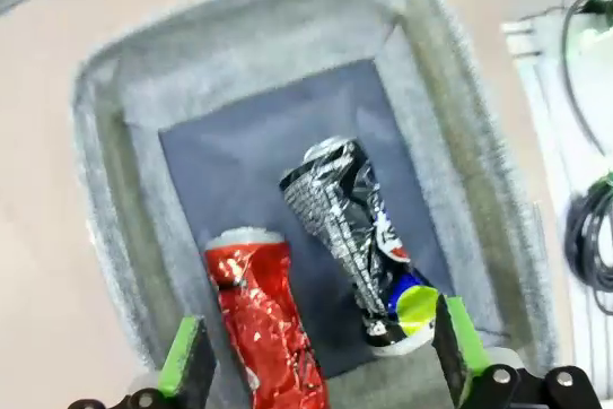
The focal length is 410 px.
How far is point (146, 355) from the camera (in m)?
0.192
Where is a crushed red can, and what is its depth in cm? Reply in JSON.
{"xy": [248, 258], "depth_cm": 23.5}
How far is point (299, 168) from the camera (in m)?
0.240
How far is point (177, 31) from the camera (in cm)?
23.2
